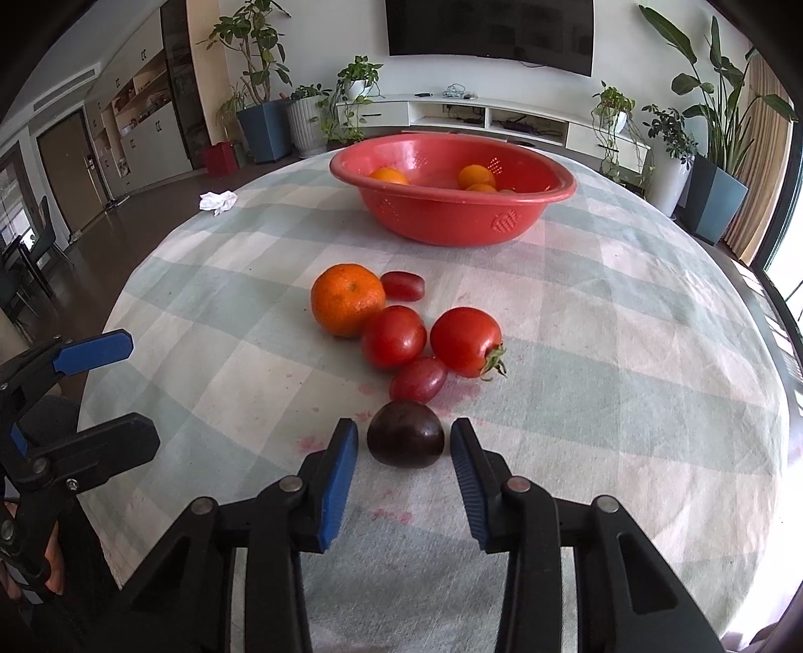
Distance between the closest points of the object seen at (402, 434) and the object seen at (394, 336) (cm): 2
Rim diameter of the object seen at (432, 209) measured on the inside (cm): 18
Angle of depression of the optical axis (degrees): 48
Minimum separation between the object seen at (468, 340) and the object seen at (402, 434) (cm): 3
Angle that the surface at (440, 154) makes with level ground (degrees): 64
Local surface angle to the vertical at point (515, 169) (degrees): 26
